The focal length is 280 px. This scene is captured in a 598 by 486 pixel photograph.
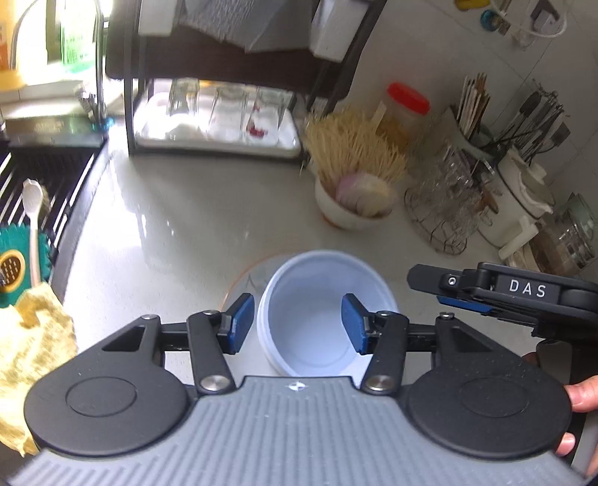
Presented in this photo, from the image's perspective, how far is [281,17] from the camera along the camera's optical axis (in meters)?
0.260

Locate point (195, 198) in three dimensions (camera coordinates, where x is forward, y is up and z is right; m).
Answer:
(0.350, 0.048, -0.136)

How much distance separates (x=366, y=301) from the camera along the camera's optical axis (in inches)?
9.54

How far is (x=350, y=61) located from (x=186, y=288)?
13.47 inches

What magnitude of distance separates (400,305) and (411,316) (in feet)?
0.077

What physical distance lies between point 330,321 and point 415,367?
160 mm

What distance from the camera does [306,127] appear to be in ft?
1.154

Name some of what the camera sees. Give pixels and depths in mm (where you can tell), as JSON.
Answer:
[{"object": "yellow cloth", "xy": [33, 343]}, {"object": "sink", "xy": [39, 176]}, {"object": "pale blue bowl", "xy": [325, 318], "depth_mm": 254}, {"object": "orange-rimmed plate", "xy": [248, 279], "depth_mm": 256}, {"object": "white counter", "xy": [179, 224], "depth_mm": 320}]

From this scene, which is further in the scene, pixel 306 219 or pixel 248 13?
pixel 306 219

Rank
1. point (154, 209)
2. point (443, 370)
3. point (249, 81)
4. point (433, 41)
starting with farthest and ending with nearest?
1. point (433, 41)
2. point (249, 81)
3. point (154, 209)
4. point (443, 370)

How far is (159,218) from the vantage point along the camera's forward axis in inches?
12.38

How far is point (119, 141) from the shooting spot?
36.3 cm

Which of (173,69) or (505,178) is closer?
(173,69)

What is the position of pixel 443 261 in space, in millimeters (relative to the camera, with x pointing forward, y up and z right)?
(448, -47, 254)

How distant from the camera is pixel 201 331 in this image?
3.37 inches

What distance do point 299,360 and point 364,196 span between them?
20.3 cm

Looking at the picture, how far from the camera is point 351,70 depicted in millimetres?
323

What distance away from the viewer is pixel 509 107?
1.726 ft
